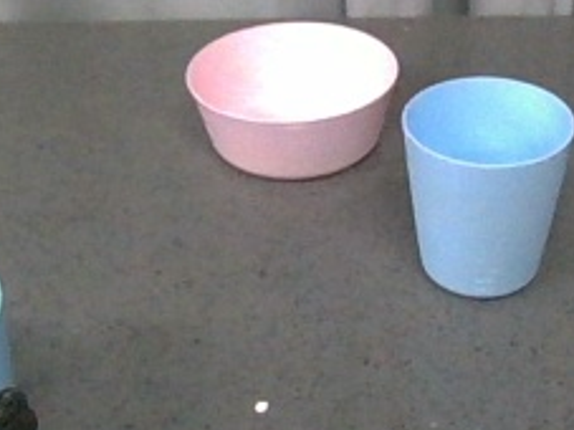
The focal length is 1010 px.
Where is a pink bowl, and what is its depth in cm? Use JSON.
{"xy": [294, 97], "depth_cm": 62.9}
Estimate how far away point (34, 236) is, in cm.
51.9
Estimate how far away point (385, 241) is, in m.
0.513
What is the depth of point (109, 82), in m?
0.664
